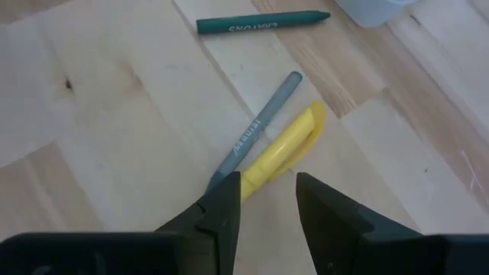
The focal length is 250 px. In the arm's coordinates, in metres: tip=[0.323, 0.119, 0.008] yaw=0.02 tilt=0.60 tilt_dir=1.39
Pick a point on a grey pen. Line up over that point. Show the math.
Grey pen: at (241, 148)
Going straight down, the gripper lands at: (260, 183)
Error right in the image ≈ -0.010 m
Error up in the image ≈ 0.019 m
Image right, in the arm's axes = (cos(yaw), sin(yaw)) = (cos(0.02), sin(0.02)) = (1.000, 0.020)
Image up, in the arm's axes = (-sin(yaw), cos(yaw)) = (-0.020, 1.000)
Move = error right * image right + error up * image up = -0.010 * (1.000, 0.020) + 0.019 * (-0.020, 1.000) = (-0.010, 0.019) m
Target = tip + move = (0.323, 0.119) + (-0.010, 0.019) = (0.313, 0.138) m
Distance to move = sqrt((-0.010)^2 + 0.019^2) = 0.021 m
Lined up before the move (within 0.02 m)? 0.021 >= 0.02, so no
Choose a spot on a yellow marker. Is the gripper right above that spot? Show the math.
Yellow marker: at (277, 160)
Going straight down, the gripper lands at: (260, 183)
Error right in the image ≈ 0.009 m
Error up in the image ≈ 0.013 m
Image right, in the arm's axes = (cos(yaw), sin(yaw)) = (cos(0.02), sin(0.02)) = (1.000, 0.020)
Image up, in the arm's axes = (-sin(yaw), cos(yaw)) = (-0.020, 1.000)
Move = error right * image right + error up * image up = 0.009 * (1.000, 0.020) + 0.013 * (-0.020, 1.000) = (0.009, 0.013) m
Target = tip + move = (0.323, 0.119) + (0.009, 0.013) = (0.332, 0.132) m
Distance to move = sqrt(0.009^2 + 0.013^2) = 0.016 m
Lined up (within 0.02 m)? 0.016 < 0.02, so yes
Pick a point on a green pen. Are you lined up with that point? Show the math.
Green pen: at (308, 17)
Going straight down, the gripper lands at: (260, 183)
Error right in the image ≈ 0.033 m
Error up in the image ≈ 0.107 m
Image right, in the arm's axes = (cos(yaw), sin(yaw)) = (cos(0.02), sin(0.02)) = (1.000, 0.020)
Image up, in the arm's axes = (-sin(yaw), cos(yaw)) = (-0.020, 1.000)
Move = error right * image right + error up * image up = 0.033 * (1.000, 0.020) + 0.107 * (-0.020, 1.000) = (0.031, 0.108) m
Target = tip + move = (0.323, 0.119) + (0.031, 0.108) = (0.354, 0.227) m
Distance to move = sqrt(0.031^2 + 0.108^2) = 0.112 m
Lined up (within 0.02 m)? 0.112 >= 0.02, so no
